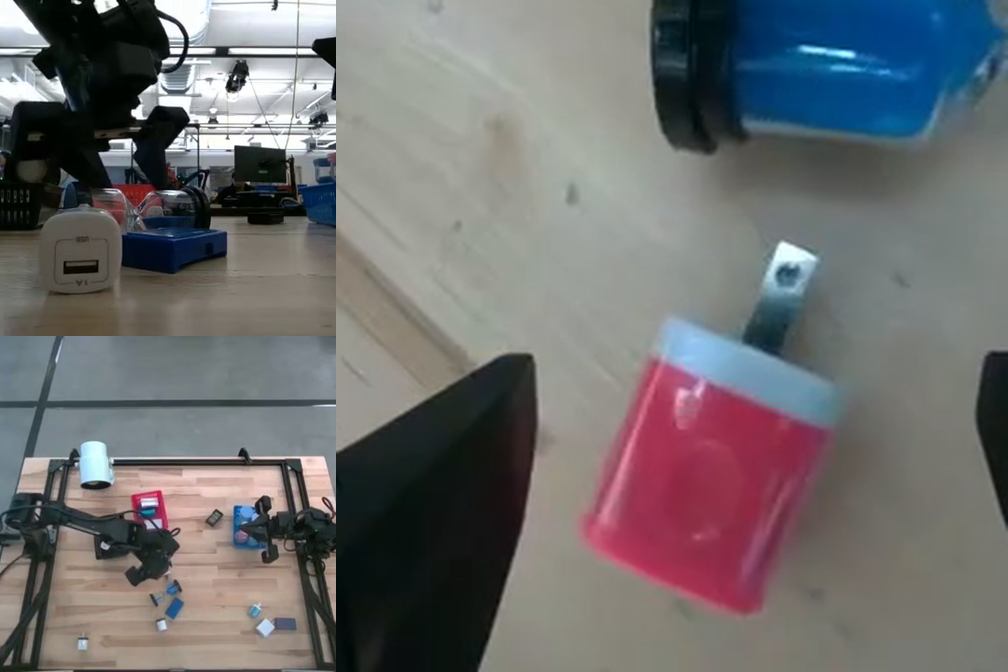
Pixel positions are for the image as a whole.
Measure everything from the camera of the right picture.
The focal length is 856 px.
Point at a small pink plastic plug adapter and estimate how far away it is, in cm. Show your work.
Pixel: (713, 467)
Opposite edges: (643, 379), (820, 454)
Span in the image = √((820 − 643)² + (454 − 379)²) = 192 px
Real span ≈ 2.7 cm
Distance = focal length × real span / span in the image = 856 × 2.7 / 192 = 12.0 cm
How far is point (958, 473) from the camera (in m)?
0.137
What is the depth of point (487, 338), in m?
0.155
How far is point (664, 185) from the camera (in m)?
0.155
